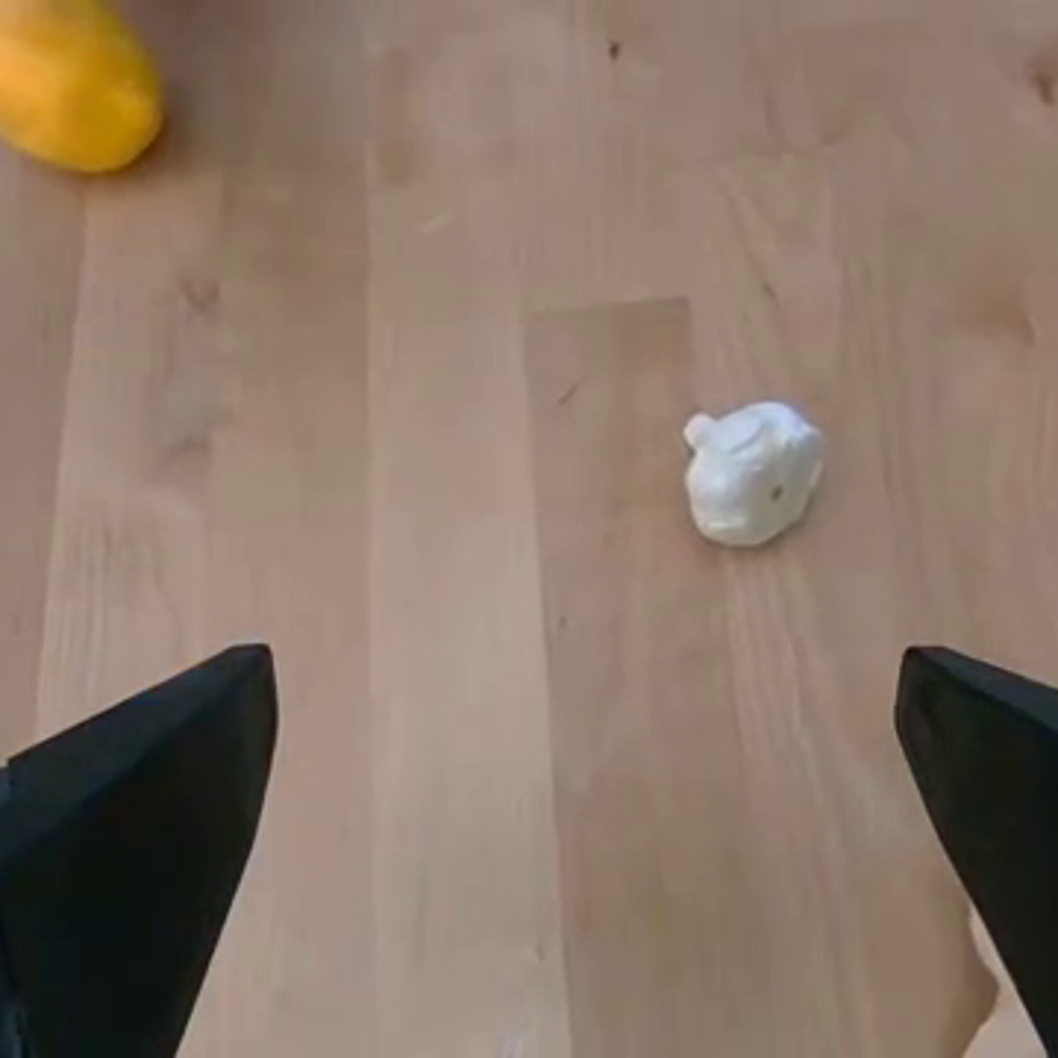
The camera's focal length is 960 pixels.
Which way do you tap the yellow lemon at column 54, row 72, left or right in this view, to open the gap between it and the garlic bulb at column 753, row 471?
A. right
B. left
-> B.
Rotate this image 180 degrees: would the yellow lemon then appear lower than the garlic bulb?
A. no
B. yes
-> B.
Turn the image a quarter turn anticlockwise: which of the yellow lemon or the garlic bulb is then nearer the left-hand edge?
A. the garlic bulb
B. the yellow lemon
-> B.
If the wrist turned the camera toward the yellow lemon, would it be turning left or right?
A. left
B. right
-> A.
